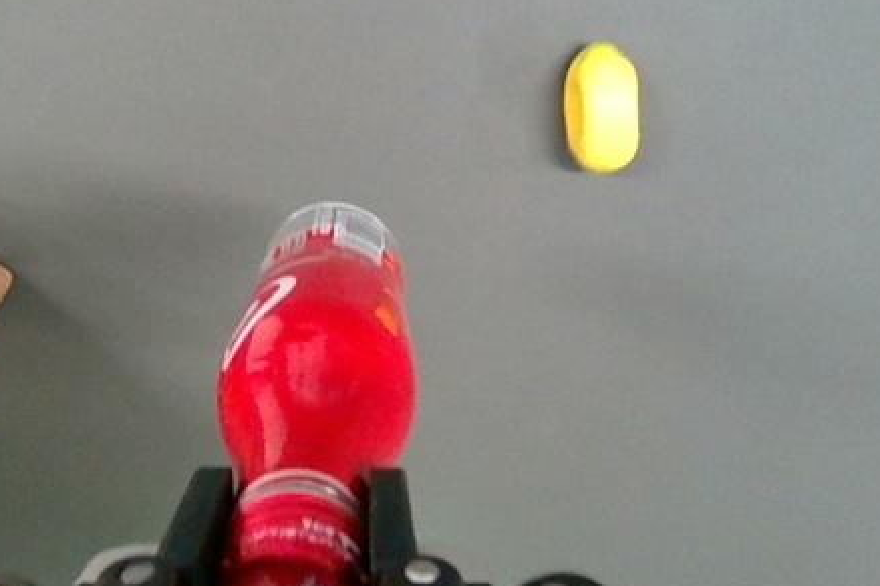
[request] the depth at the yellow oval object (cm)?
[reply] approx. 50.2 centimetres
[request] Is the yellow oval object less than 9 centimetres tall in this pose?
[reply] yes
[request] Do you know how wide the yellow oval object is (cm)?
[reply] approx. 4.6 centimetres
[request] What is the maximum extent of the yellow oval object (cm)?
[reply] approx. 8.5 centimetres
